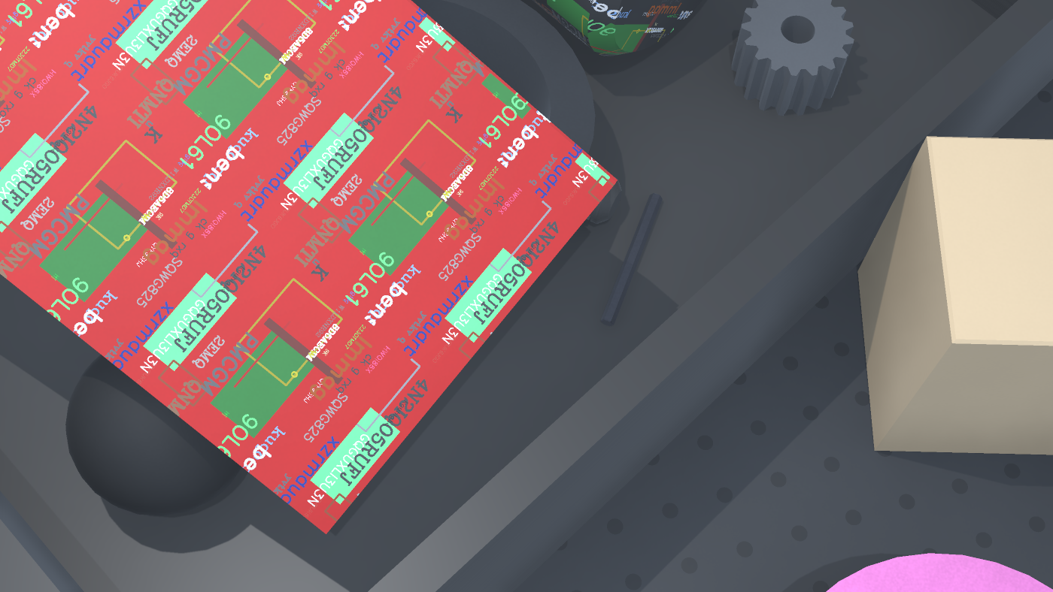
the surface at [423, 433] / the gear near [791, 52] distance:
6.9in
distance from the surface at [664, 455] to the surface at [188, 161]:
6.6in
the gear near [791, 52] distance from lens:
18.0in
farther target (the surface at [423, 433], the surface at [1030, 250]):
the surface at [423, 433]
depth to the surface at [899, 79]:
19.0in
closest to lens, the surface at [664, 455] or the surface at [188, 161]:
the surface at [188, 161]
